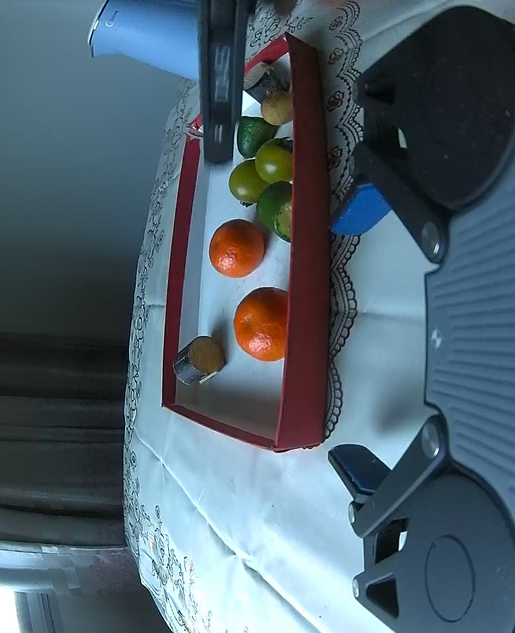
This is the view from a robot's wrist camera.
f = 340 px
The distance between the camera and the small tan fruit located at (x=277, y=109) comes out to 23 cm.
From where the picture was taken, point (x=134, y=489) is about 48 cm away.
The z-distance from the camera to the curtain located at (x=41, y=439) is 71 cm.
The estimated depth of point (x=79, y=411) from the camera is 85 cm.
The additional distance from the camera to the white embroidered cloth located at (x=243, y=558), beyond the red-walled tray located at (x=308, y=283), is 4 cm.
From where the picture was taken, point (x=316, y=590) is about 16 cm away.
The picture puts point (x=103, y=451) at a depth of 76 cm.
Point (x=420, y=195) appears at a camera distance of 7 cm.
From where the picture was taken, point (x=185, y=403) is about 32 cm away.
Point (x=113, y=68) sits 83 cm from the camera.
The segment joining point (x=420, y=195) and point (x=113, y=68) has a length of 122 cm.
